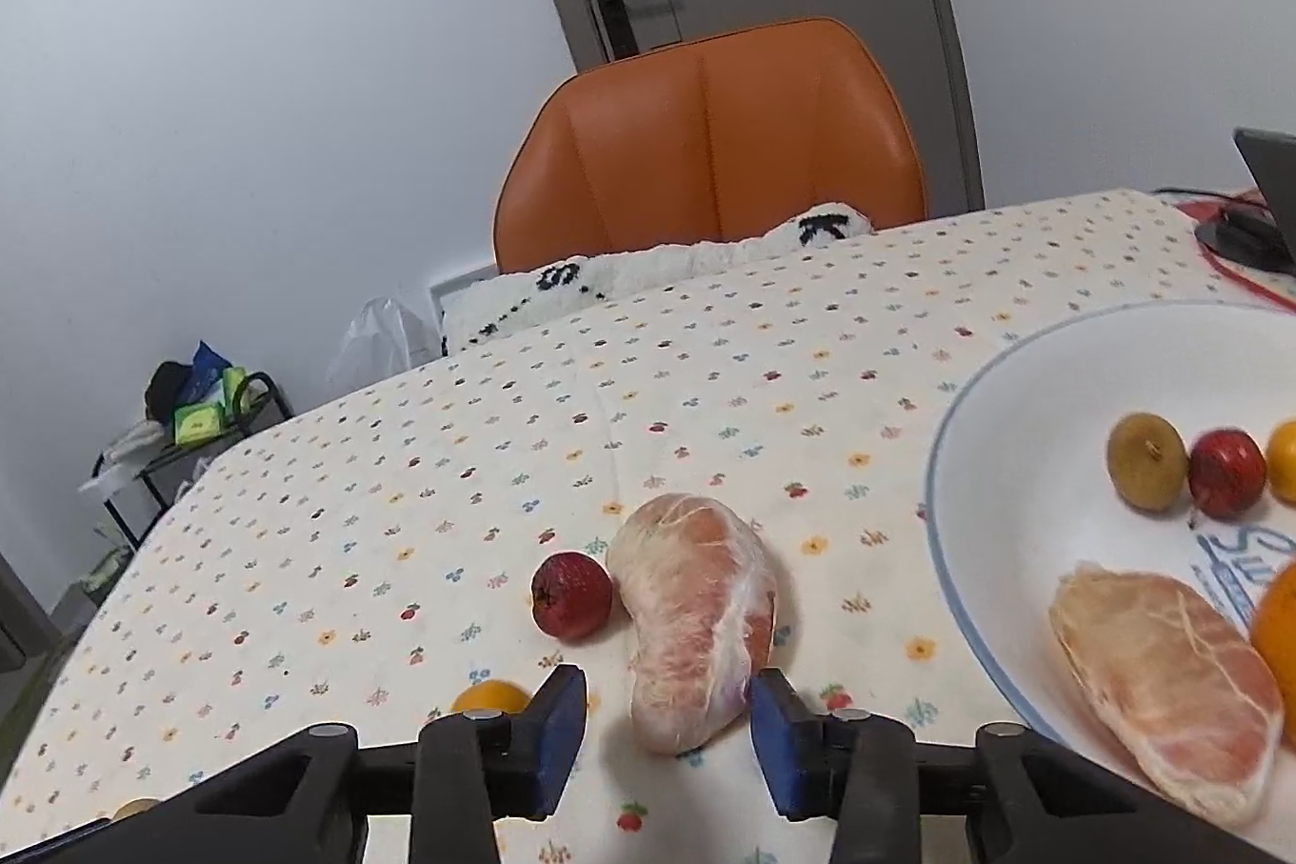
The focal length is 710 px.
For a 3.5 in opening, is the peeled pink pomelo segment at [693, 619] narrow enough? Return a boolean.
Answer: true
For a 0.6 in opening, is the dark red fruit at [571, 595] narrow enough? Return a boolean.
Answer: false
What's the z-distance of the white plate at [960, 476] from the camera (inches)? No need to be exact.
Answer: around 6 in
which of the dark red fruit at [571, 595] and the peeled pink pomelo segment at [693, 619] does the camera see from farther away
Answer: the dark red fruit
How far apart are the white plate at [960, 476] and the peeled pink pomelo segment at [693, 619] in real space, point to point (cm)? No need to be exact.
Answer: around 7 cm
